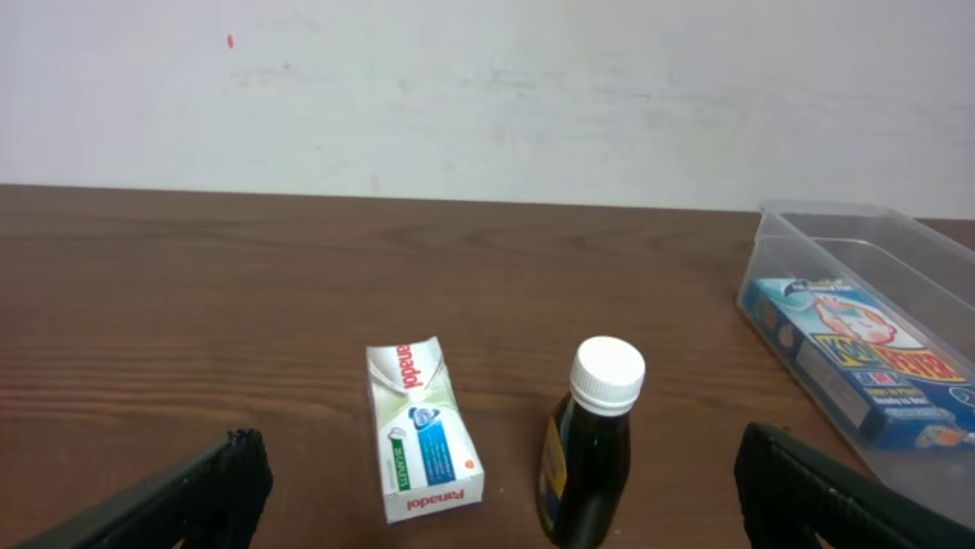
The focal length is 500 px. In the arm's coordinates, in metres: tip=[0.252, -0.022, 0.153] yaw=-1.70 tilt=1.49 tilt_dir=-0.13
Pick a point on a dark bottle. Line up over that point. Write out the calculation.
Dark bottle: at (594, 444)
Going straight down, the gripper lands: below the image
Gap right in the image: about 0.055 m
Gap up in the image: about 0.082 m
Image right, in the arm's axes = (cos(yaw), sin(yaw)) = (cos(-1.70), sin(-1.70)) = (-0.129, -0.992)
Image up, in the arm's axes = (-sin(yaw), cos(yaw)) = (0.992, -0.129)
Move = gap right * image right + gap up * image up = 0.055 * (-0.129, -0.992) + 0.082 * (0.992, -0.129) = (0.074, -0.065) m
New position = tip + move = (0.252, -0.022) + (0.074, -0.065) = (0.326, -0.087) m
Distance to move = sqrt(0.074^2 + (-0.065)^2) = 0.098 m
Already lined up (within 0.02 m)? 0.098 >= 0.02, so no
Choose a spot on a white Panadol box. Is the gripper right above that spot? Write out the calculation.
White Panadol box: at (422, 432)
Going straight down, the gripper lands: below the image
Gap right in the image: about -0.023 m
Gap up in the image: about 0.121 m
Image right, in the arm's axes = (cos(yaw), sin(yaw)) = (cos(-1.70), sin(-1.70)) = (-0.129, -0.992)
Image up, in the arm's axes = (-sin(yaw), cos(yaw)) = (0.992, -0.129)
Move = gap right * image right + gap up * image up = -0.023 * (-0.129, -0.992) + 0.121 * (0.992, -0.129) = (0.123, 0.007) m
New position = tip + move = (0.252, -0.022) + (0.123, 0.007) = (0.375, -0.015) m
Distance to move = sqrt(0.123^2 + 0.007^2) = 0.123 m
Lined up (within 0.02 m)? 0.123 >= 0.02, so no
